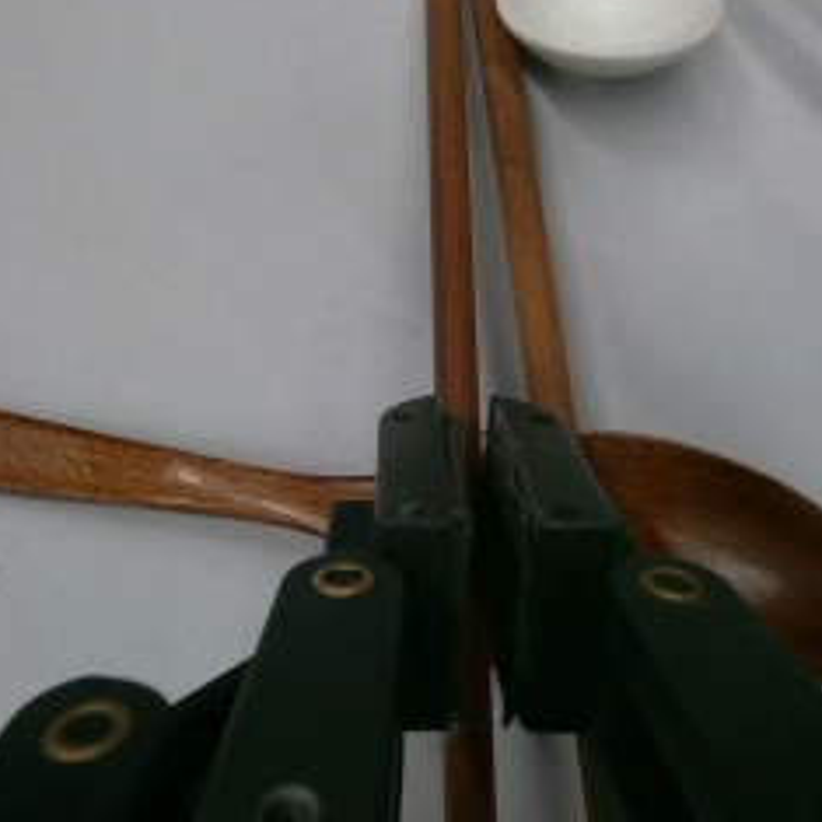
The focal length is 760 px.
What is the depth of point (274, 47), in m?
0.17
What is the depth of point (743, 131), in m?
0.15
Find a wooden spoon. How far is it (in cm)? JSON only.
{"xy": [1, 449], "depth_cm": 12.9}
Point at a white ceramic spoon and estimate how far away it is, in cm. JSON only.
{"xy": [606, 22], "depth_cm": 15.2}
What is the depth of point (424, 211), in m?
0.15
